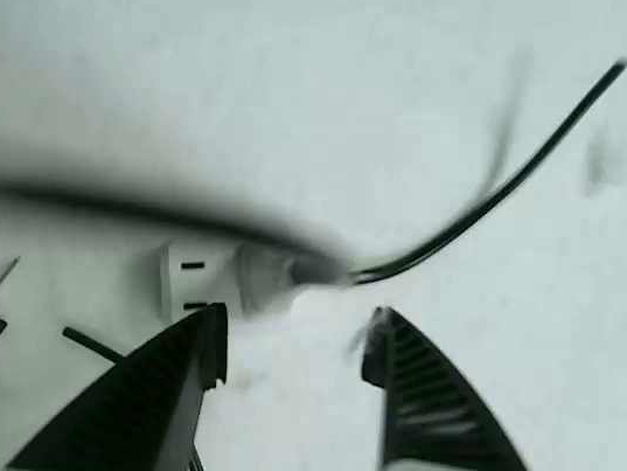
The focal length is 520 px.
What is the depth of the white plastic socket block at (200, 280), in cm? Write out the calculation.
Real size ≈ 2.4 cm
Endpoints: (161, 283), (238, 278)
Size in the image = √((238 − 161)² + (283 − 278)²) = 77 px
Depth = focal length × real size / size in the image = 520 × 2.4 / 77 = 16.2 cm
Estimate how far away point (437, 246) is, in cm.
18.9
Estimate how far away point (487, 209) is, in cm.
19.4
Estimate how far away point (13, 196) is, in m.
0.17
